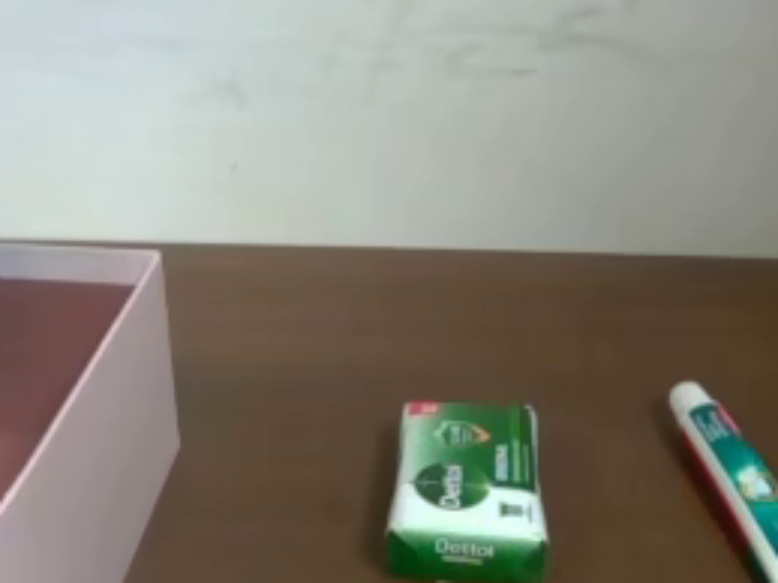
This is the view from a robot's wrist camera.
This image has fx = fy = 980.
Query: Range to the soap box at (464, 518)?
Result: Depth: 346 millimeters.
Query: How wide should I open the fingers to get around the soap box at (464, 518)?
Result: Close to 53 millimeters.
